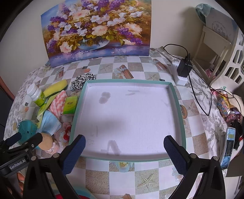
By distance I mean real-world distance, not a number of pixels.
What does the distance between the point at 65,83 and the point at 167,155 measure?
1.340 feet

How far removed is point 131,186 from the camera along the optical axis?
0.165 m

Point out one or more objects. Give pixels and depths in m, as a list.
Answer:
- tray [176, 100]: 0.254 m
- charger [184, 68]: 0.264 m
- painting [97, 29]: 0.310 m

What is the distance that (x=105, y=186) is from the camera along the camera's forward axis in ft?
0.542

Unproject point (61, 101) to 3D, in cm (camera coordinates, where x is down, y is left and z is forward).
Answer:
(-1.9, 20.2, 25.6)

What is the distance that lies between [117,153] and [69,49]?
52.7cm

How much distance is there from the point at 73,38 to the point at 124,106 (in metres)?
0.433

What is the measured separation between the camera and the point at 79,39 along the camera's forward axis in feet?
1.106

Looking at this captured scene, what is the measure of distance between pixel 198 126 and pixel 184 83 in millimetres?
179

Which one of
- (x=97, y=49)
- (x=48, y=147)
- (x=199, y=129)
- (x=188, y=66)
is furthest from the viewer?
(x=97, y=49)

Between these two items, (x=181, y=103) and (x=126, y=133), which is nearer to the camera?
(x=126, y=133)

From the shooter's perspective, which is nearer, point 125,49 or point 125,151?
point 125,151

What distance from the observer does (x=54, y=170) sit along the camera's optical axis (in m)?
0.043

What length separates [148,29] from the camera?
12.31 inches

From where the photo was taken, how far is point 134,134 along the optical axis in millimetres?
233

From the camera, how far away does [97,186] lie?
6.48 inches

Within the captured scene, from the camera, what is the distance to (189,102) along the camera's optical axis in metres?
0.279

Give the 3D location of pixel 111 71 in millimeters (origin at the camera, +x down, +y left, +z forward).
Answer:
(-144, 49, 353)
